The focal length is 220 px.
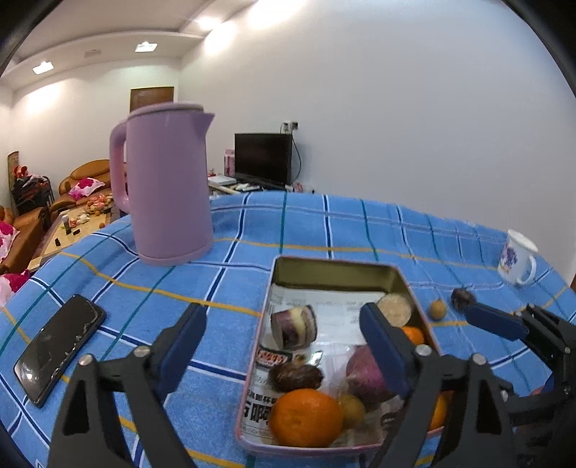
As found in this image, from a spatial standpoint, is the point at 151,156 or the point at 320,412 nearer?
the point at 320,412

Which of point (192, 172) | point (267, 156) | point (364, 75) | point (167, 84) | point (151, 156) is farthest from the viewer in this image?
point (167, 84)

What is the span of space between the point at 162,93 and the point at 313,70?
328.6 cm

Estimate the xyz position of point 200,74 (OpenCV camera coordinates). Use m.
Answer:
(-1.249, -2.636, 2.437)

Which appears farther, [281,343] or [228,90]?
[228,90]

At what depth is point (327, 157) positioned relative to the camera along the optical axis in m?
1.565

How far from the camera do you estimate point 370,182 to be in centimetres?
138.5

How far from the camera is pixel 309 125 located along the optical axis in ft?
5.182

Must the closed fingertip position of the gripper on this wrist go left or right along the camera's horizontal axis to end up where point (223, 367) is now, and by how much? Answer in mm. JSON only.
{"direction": "left", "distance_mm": 49}

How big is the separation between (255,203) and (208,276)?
7.33 inches

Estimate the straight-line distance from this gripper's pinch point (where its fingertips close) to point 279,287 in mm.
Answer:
131

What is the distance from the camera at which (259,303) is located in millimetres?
237

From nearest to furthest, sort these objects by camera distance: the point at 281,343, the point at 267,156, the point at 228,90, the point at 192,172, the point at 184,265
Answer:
the point at 281,343, the point at 192,172, the point at 184,265, the point at 267,156, the point at 228,90

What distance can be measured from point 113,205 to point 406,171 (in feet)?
7.361

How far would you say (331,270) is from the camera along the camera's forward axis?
25.4cm

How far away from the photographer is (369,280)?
0.254 metres

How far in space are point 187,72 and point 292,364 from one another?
438.2cm

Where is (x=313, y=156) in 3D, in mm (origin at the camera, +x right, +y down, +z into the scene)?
(253, -718, 1653)

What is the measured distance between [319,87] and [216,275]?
172.8 centimetres

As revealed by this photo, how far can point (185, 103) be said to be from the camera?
0.718 ft

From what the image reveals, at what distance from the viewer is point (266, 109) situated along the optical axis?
1824 millimetres

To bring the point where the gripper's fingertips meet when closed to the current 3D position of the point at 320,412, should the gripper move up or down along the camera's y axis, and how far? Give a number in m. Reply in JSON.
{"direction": "down", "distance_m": 0.060}

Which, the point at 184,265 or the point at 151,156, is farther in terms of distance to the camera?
the point at 184,265

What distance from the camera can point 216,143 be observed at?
2.565m

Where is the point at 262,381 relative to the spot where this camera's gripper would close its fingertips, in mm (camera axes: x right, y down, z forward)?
(-15, 72, 19)

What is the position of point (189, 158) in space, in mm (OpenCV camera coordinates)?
(-122, -116, 256)

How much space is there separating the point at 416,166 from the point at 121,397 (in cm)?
152.6
